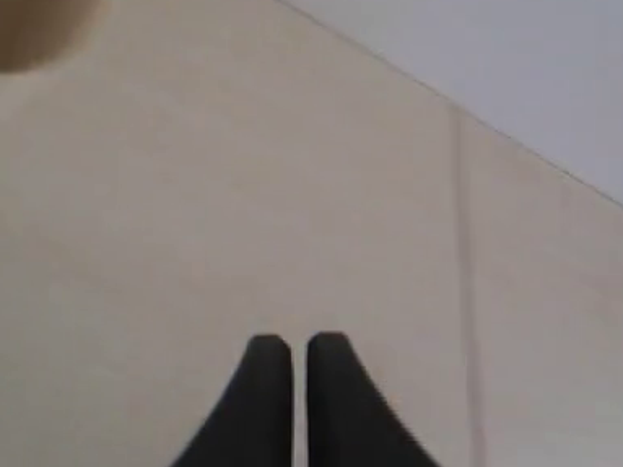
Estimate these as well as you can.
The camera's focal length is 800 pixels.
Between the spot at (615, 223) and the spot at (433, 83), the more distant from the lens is the spot at (615, 223).
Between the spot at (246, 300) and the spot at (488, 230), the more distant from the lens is the spot at (488, 230).
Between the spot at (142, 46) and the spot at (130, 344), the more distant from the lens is the spot at (142, 46).
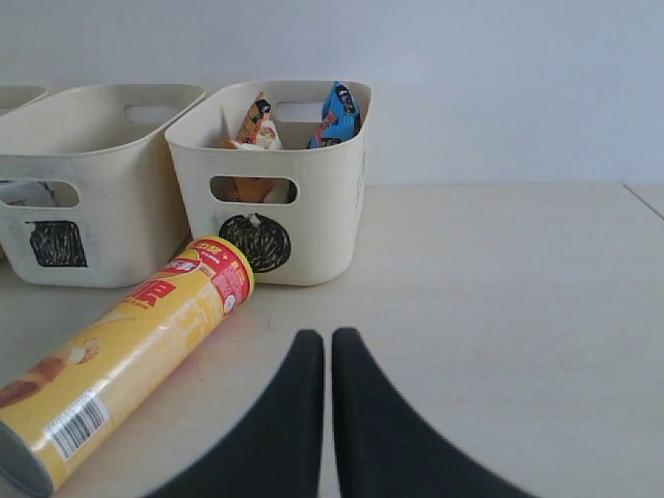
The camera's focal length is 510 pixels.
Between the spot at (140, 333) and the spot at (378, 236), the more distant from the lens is the spot at (378, 236).
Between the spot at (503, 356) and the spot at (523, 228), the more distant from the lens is the spot at (523, 228).
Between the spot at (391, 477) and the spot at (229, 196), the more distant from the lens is the spot at (229, 196).
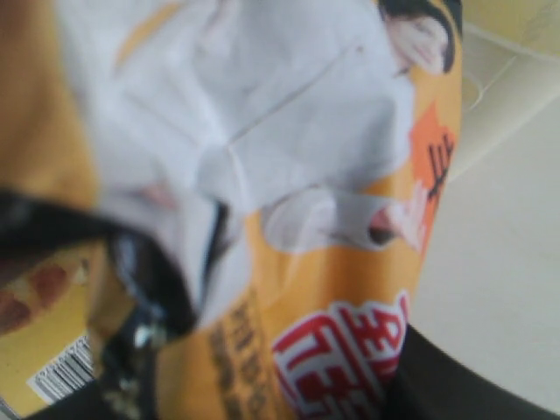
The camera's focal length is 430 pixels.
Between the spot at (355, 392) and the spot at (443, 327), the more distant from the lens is the spot at (443, 327).
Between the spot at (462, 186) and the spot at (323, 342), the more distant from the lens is the spot at (462, 186).
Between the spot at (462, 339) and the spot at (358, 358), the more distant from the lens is the spot at (462, 339).
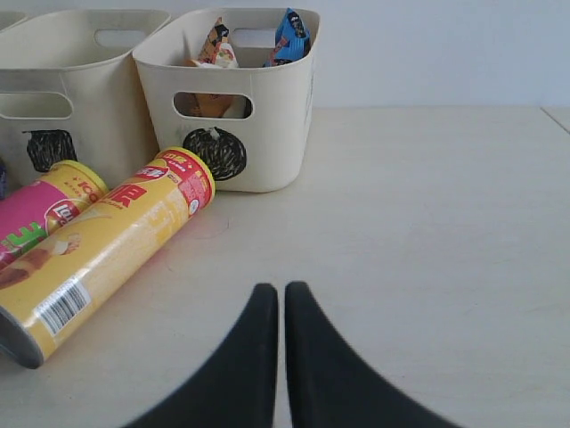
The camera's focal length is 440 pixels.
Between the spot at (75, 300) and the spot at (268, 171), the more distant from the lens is the spot at (268, 171).
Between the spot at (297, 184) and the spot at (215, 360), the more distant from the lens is the spot at (297, 184).
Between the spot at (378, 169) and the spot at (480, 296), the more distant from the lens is the spot at (378, 169).
